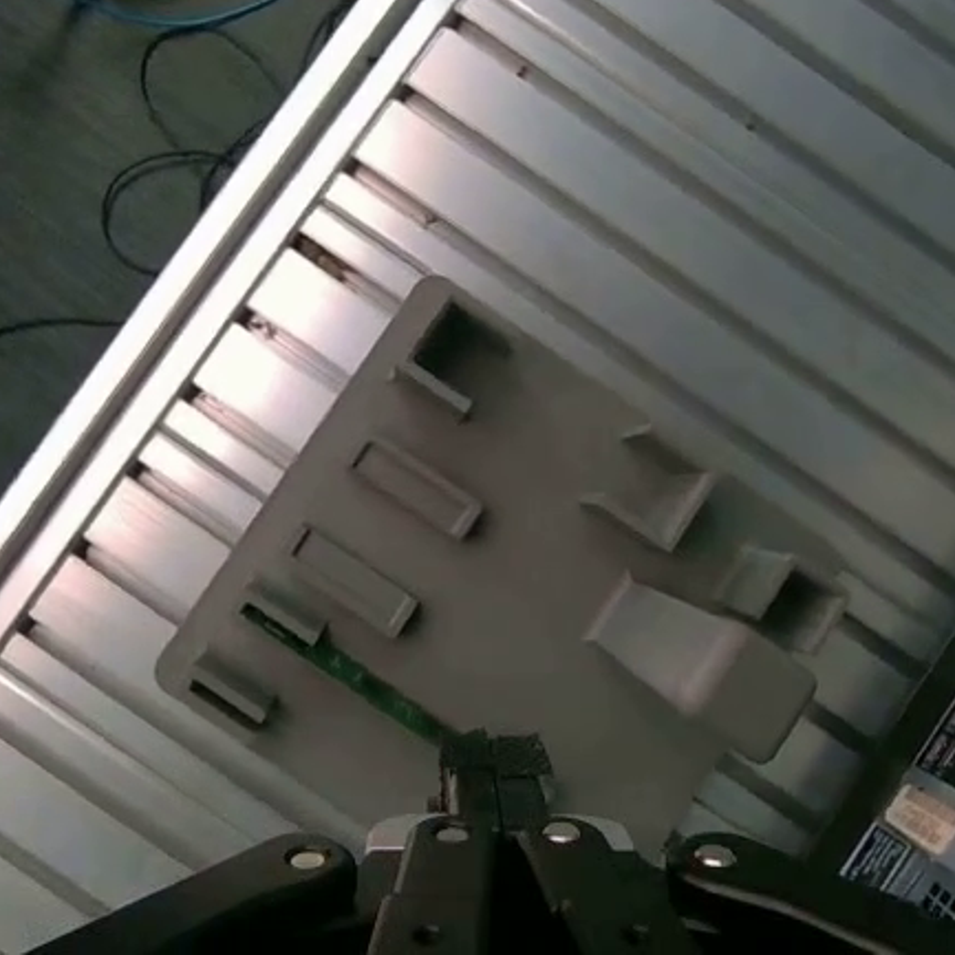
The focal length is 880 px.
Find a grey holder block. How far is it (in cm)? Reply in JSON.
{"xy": [795, 603], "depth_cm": 34.9}
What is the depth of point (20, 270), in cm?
120.6
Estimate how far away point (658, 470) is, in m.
0.363
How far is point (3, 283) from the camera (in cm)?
120.5
